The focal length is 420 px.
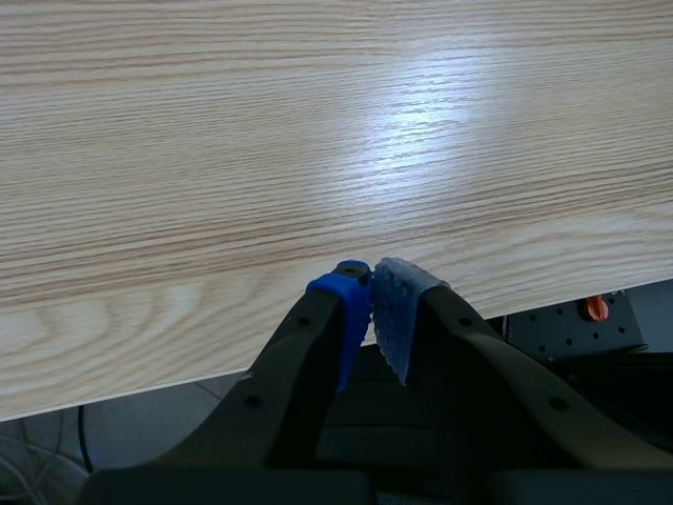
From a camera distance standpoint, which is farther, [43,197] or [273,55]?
[273,55]

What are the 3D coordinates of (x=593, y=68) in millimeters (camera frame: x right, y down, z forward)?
(125, -95, 202)

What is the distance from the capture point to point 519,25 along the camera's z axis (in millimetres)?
203

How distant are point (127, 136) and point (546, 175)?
0.585ft

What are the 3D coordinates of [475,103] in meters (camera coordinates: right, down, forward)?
(0.062, -0.072, 0.188)

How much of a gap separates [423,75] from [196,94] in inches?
3.96

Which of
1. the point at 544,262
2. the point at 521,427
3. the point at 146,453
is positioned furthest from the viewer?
the point at 146,453

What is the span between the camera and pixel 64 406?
5.43 inches

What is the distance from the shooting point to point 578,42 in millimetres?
205

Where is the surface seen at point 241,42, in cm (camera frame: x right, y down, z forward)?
(-4.3, -9.6, 18.0)

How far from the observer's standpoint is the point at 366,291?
11.8 cm

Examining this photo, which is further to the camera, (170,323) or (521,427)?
(170,323)

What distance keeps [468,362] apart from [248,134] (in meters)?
0.130

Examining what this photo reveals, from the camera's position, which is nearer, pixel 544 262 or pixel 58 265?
pixel 58 265

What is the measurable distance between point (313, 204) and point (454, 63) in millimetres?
98

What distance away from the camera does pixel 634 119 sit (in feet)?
0.650

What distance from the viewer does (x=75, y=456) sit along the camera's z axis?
2.538 feet

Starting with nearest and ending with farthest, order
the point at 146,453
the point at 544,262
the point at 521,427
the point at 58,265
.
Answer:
the point at 521,427 → the point at 58,265 → the point at 544,262 → the point at 146,453

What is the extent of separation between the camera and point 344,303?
0.104 m

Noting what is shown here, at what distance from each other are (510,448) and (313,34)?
0.182 meters

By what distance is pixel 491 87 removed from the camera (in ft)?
0.628

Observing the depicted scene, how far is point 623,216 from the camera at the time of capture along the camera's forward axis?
7.26 inches

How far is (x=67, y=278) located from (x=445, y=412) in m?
0.136
